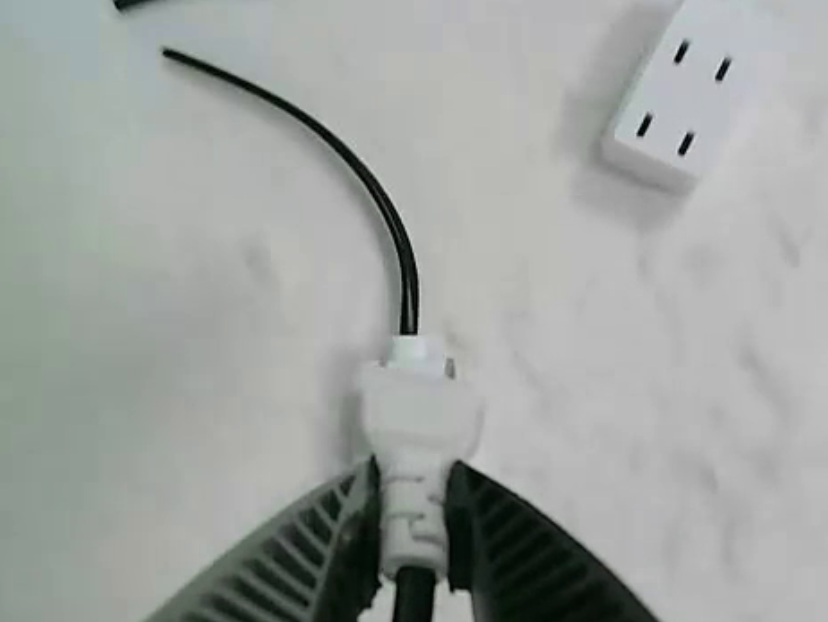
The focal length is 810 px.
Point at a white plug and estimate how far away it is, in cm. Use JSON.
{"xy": [696, 86], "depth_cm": 22.8}
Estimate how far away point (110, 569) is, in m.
0.264
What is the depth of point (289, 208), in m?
0.252
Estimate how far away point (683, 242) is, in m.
0.233
